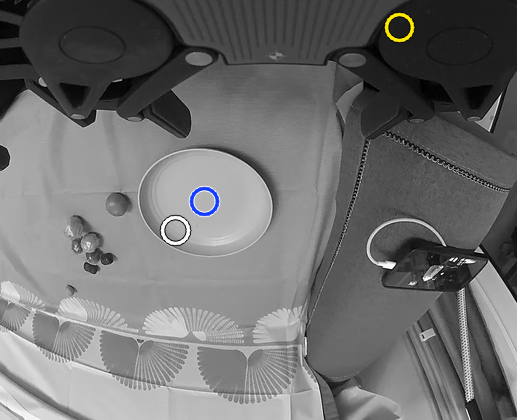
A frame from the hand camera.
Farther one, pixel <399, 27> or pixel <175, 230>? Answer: pixel <175, 230>
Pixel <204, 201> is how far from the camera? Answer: 39.0 cm
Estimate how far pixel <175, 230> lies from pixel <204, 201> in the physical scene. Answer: 7.5 cm
